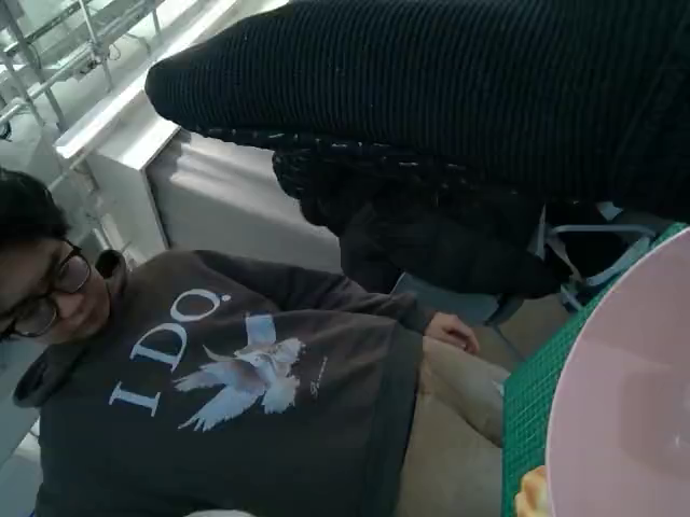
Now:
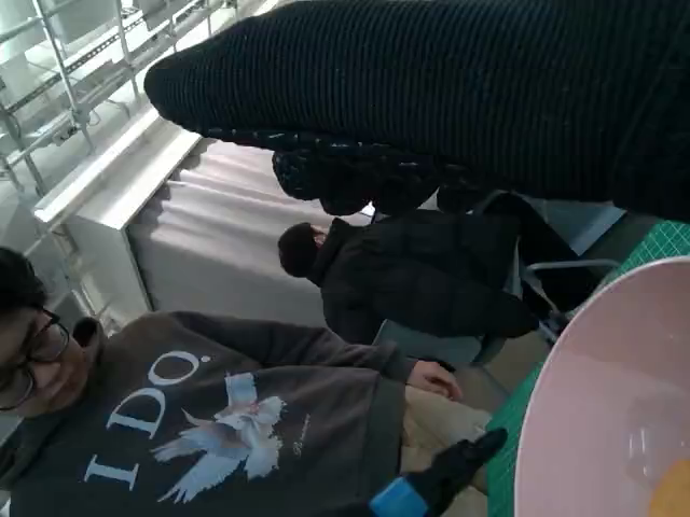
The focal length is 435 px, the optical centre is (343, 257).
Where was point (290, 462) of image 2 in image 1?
[306, 401]
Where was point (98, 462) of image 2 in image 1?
[122, 388]
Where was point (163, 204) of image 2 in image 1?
[183, 146]
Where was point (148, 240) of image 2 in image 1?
[167, 182]
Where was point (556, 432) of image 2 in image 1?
[595, 384]
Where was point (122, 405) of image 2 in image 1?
[145, 337]
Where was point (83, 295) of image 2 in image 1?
[103, 234]
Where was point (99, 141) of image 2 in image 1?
[119, 78]
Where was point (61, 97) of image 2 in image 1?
[81, 28]
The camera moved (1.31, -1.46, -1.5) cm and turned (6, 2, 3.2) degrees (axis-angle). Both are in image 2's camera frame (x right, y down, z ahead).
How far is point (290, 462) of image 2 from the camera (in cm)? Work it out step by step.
Same point in image 1: (306, 401)
Lens distortion: small
With the camera's turn undone = (306, 401) rotated by (-6, -2, -3.2) degrees = (299, 457)
Shift in x = 299 - 290 = 9 px, too small to triangulate
Depth ≈ 54.3 cm
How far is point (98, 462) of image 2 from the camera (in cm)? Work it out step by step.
Same point in image 1: (122, 388)
Lens distortion: small
With the camera's turn undone = (122, 388) rotated by (-6, -2, -3.2) degrees = (103, 456)
Shift in y = 456 - 462 = -6 px, too small to triangulate
Depth ≈ 51.8 cm
